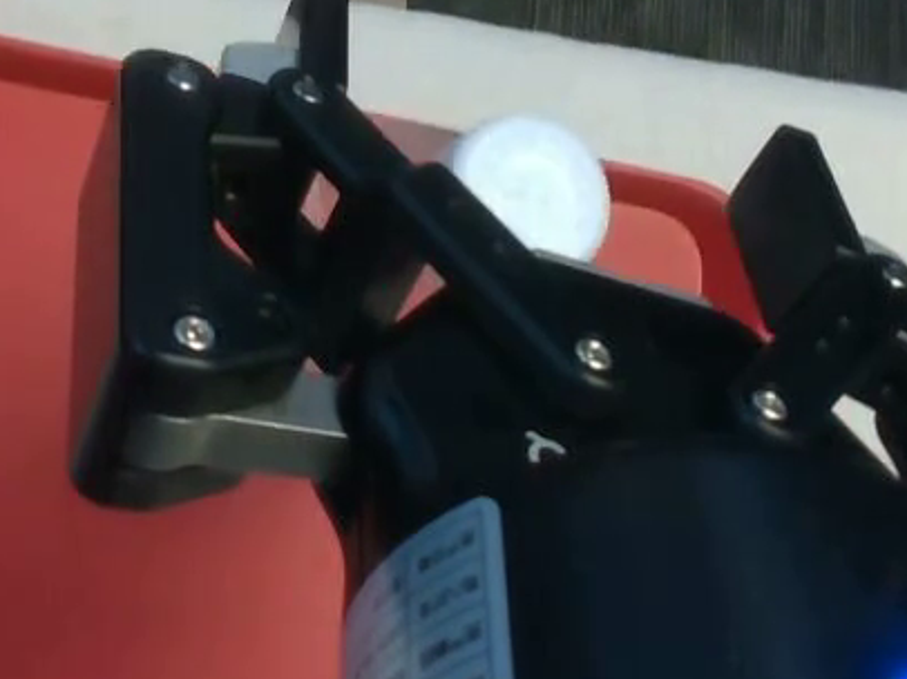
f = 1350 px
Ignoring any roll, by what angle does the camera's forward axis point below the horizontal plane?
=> 72°
